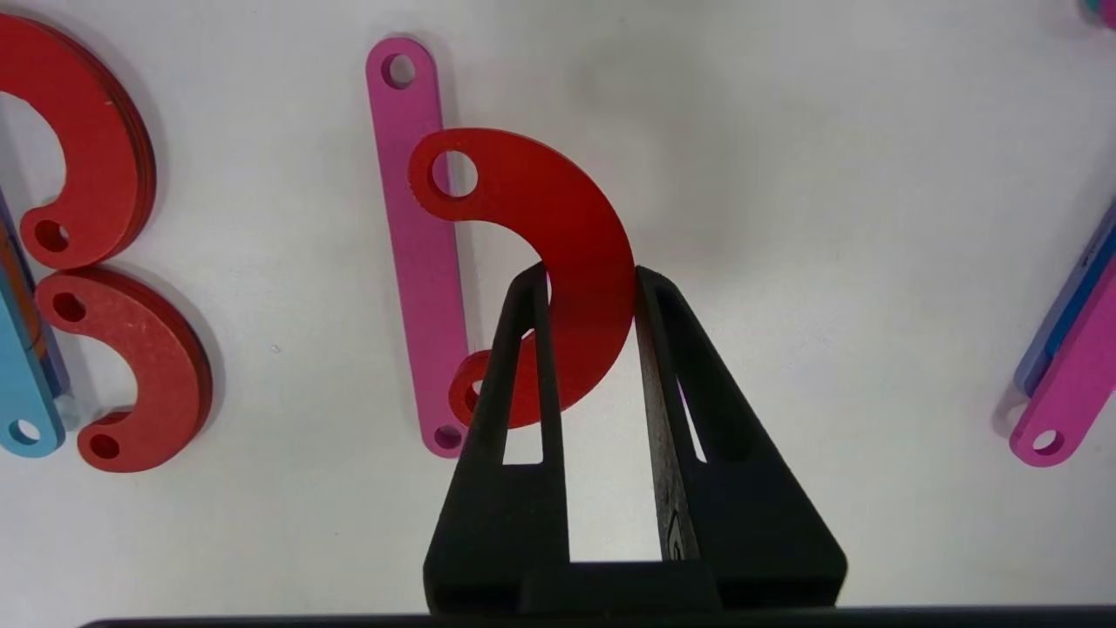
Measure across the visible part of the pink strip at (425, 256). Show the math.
True span ≈ 12.9 cm
Endpoints: (396, 36), (453, 457)
Span in the image = √((453 − 396)² + (457 − 36)²) = 425 px
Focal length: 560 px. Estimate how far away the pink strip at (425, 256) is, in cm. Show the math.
Distance from the camera = focal length × true span ÷ span in the image = 560 × 12.9 ÷ 425 = 17.0 cm
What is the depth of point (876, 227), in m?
0.168
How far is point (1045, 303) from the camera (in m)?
0.175
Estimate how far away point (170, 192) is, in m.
0.169
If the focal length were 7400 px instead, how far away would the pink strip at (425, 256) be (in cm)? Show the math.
Distance from the camera = focal length × true span ÷ span in the image = 7400 × 12.9 ÷ 425 = 224.6 cm
